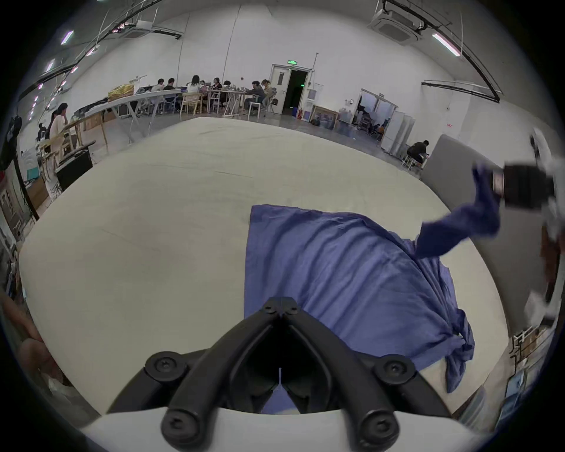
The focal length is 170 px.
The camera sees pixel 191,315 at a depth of 17 centimetres.
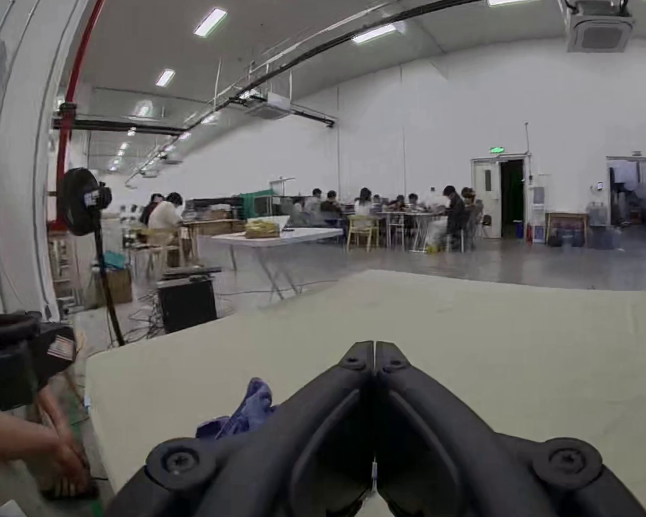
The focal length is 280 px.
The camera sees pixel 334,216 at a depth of 631 centimetres.
